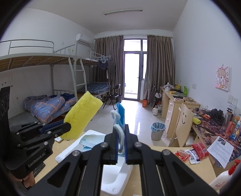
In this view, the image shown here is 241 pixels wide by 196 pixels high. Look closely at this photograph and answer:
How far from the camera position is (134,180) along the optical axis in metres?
0.25

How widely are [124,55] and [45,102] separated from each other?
10.881 feet

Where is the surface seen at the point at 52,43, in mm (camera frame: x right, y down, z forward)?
(-1122, -991, 969)

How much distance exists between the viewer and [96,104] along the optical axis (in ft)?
0.58

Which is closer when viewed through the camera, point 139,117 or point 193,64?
point 193,64

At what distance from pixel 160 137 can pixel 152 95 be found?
1813 mm

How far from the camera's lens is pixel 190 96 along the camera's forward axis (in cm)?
165.9

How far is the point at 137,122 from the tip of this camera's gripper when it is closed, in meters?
2.10

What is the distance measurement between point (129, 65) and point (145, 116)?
7.204 ft

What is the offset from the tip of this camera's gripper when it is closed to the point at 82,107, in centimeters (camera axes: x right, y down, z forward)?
(-7.1, -2.7, 2.9)

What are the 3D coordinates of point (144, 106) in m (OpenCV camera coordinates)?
(0.822, 0.142, 3.132)

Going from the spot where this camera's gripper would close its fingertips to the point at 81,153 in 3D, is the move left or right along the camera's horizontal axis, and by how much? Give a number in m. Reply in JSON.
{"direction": "left", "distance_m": 0.035}

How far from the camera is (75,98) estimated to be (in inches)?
67.00

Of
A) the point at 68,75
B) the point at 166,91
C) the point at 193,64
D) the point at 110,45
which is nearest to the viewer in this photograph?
the point at 193,64

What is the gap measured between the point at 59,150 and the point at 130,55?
3786 mm

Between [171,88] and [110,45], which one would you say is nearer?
[171,88]

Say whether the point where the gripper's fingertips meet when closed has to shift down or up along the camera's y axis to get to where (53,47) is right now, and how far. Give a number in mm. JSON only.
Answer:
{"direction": "up", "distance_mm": 962}

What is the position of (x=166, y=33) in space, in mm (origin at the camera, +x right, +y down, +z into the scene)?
(1816, -2778, 2551)

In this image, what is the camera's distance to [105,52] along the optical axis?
344.3 centimetres

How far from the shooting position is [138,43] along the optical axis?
3152 millimetres

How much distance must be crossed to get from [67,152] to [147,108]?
297.5 centimetres

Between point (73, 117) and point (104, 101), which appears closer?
point (73, 117)

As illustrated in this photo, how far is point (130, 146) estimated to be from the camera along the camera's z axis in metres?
0.08

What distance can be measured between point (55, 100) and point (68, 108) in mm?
351

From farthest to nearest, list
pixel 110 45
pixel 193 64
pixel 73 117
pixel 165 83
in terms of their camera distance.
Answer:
pixel 110 45 > pixel 165 83 > pixel 193 64 > pixel 73 117

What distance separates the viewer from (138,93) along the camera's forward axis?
3684 mm

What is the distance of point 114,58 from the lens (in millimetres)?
3404
